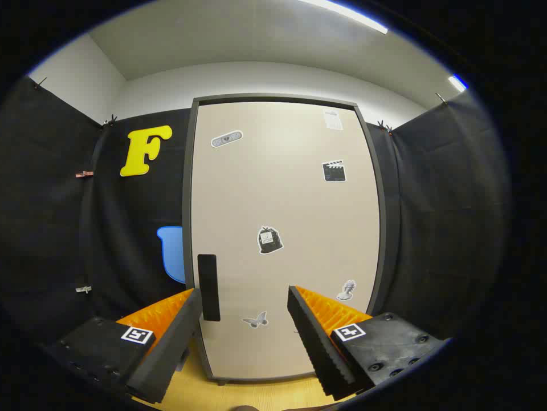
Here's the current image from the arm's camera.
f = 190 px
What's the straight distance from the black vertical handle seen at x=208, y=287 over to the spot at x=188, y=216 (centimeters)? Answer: Around 14.7 centimeters.
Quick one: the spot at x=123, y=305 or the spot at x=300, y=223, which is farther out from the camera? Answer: The spot at x=123, y=305, it's more distant.
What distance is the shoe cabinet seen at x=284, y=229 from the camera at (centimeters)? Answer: Maybe 31.1 centimeters.
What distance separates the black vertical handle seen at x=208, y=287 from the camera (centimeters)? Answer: The depth is 27.8 centimeters.
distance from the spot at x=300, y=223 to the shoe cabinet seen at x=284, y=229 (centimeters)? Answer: Close to 3.0 centimeters.
